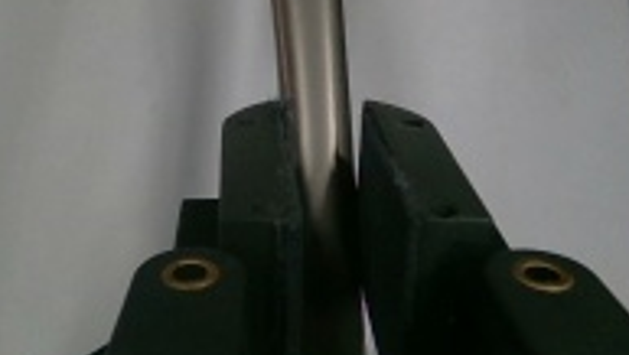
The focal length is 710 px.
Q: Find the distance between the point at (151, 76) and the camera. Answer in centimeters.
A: Approximately 18.5 cm.
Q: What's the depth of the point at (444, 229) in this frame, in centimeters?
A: Approximately 7.6 cm.
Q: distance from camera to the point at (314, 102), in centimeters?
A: Approximately 9.9 cm.
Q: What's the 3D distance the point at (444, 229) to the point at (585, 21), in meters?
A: Approximately 0.154 m.
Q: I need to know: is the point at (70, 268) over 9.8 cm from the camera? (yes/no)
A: Yes.
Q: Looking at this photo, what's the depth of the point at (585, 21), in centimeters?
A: Approximately 20.6 cm.
